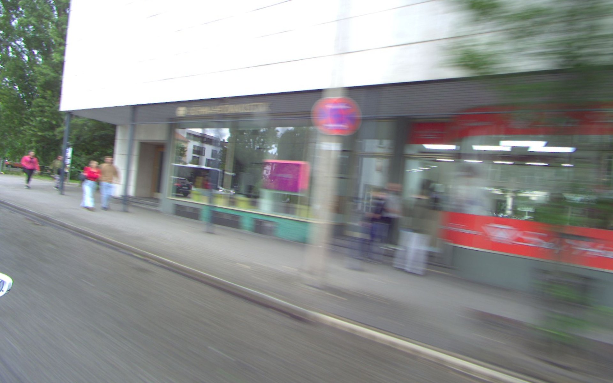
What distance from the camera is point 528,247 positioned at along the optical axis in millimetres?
6322

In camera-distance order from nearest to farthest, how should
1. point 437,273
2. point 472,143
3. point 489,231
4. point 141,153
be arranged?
point 489,231, point 437,273, point 472,143, point 141,153

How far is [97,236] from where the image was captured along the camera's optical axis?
279 inches

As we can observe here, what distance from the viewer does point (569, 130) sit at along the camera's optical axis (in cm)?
357

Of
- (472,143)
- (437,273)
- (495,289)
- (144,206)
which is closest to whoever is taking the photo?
(495,289)

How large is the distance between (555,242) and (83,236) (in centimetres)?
880

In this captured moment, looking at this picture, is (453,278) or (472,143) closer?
(453,278)

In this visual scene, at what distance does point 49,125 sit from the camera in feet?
78.9

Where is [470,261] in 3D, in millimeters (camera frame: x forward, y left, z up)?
(6829, -3520, -1272)

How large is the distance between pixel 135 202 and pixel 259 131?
6.20 meters

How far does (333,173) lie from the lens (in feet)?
43.0

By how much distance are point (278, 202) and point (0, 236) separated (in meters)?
7.10

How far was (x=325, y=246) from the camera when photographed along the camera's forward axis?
8.64m

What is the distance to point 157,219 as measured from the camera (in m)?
10.2

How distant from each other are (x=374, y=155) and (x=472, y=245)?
3.47m

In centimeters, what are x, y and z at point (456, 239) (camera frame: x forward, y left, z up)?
(716, -337, -86)

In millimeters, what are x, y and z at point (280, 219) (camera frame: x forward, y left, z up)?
(9443, 821, -545)

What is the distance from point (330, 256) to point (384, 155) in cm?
327

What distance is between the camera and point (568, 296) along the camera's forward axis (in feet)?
11.6

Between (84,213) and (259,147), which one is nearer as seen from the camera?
(84,213)

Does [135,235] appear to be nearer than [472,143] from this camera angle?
Yes

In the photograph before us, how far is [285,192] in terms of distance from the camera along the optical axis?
9.76 metres

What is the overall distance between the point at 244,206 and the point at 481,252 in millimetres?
7298
